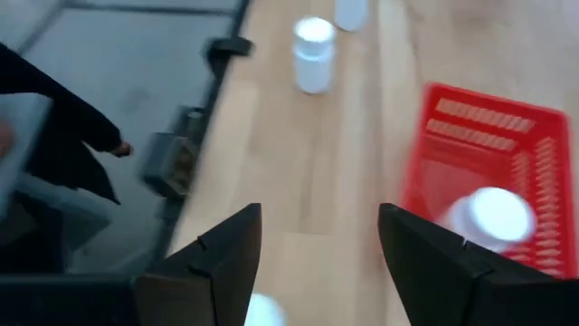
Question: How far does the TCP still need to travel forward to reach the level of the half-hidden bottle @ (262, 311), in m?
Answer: Counting only the direction the gripper points, the half-hidden bottle @ (262, 311) is ahead of the jaw tips by 0.077 m.

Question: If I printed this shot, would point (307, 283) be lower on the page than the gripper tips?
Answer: Yes.

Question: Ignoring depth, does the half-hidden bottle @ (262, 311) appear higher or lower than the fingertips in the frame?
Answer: In the frame, the half-hidden bottle @ (262, 311) appears lower than the fingertips.

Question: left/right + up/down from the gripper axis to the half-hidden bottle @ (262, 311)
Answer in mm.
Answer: Aligning the claw with the half-hidden bottle @ (262, 311) in the tool frame takes 32 mm to the left and 131 mm down.

